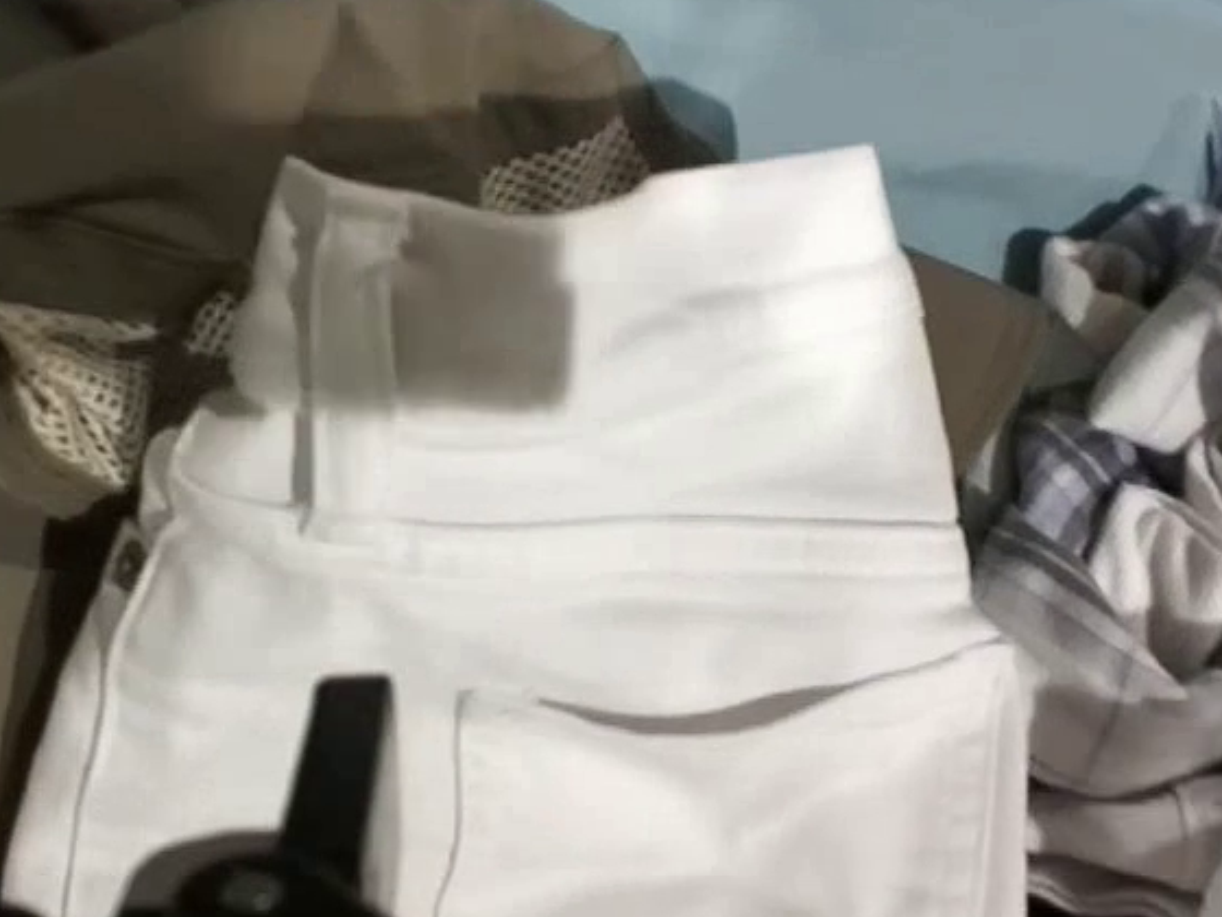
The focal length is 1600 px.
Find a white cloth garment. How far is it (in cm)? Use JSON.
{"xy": [555, 487], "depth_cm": 30.9}
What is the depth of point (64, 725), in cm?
31.6
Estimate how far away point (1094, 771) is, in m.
0.424
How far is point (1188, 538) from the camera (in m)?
0.431
